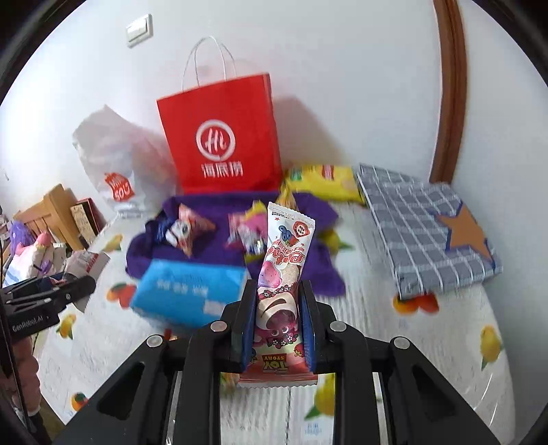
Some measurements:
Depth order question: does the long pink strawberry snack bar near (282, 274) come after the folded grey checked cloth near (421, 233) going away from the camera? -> No
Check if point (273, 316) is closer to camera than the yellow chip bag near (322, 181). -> Yes
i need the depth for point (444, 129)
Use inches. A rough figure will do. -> Depth: 15 inches.
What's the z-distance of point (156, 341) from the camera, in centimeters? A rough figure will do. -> The depth is 6 centimeters.
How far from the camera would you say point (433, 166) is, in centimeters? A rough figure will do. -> 47 centimeters.
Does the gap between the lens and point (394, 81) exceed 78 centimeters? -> No
